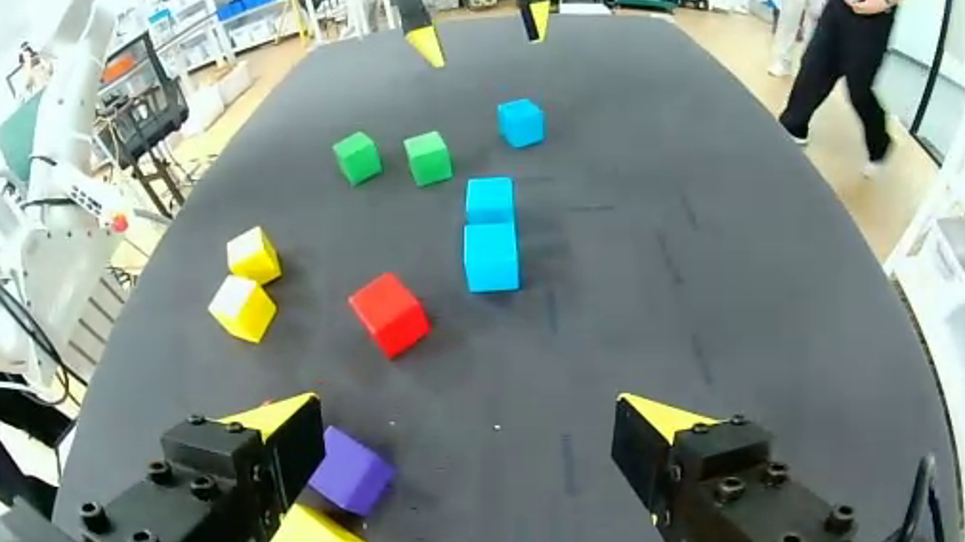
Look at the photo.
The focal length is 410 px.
(1) If the green cube at pixel (x=425, y=149) slides left in the image, does the sideways gap between it and the yellow cube at pixel (x=243, y=306) get smaller? Format: JSON
Solution: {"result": "yes"}
(2) To approach the yellow cube at pixel (x=243, y=306) from the side facing the green cube at pixel (x=425, y=149), do I come in from the right or left, in the camera view? Format: JSON
Solution: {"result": "right"}
(3) If they were matching objects, which would take up more pixels in this wrist-camera shot, the yellow cube at pixel (x=243, y=306) or the purple cube at pixel (x=352, y=474)? Format: JSON
Solution: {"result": "the purple cube"}
